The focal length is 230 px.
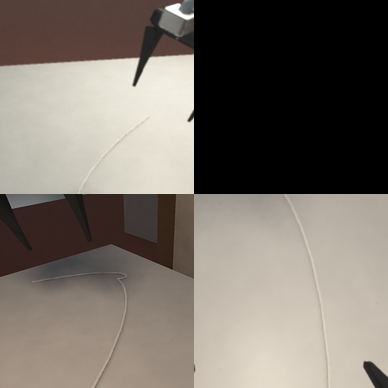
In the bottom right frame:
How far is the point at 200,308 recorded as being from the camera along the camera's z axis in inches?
10.79

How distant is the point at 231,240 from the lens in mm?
279

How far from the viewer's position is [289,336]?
304 millimetres

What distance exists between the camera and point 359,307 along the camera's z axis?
0.327 m

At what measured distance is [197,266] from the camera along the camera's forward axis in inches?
10.66

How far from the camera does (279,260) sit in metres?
0.295

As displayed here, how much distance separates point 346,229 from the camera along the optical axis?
0.316 metres
